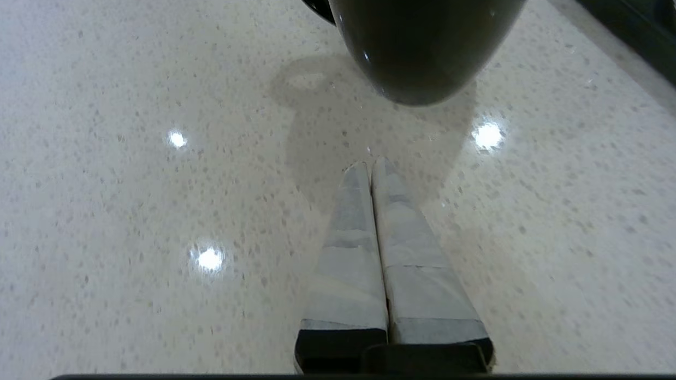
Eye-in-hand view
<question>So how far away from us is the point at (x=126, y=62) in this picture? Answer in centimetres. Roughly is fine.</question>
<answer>26 cm.</answer>
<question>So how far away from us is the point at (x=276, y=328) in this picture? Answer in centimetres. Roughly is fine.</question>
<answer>18 cm.</answer>
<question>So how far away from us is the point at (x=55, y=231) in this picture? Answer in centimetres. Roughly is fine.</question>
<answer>22 cm.</answer>
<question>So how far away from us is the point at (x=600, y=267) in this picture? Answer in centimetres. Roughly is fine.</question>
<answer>16 cm.</answer>
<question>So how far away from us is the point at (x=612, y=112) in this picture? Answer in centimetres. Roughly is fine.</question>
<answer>19 cm.</answer>
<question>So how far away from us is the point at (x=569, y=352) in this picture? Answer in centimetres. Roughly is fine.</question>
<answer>15 cm.</answer>
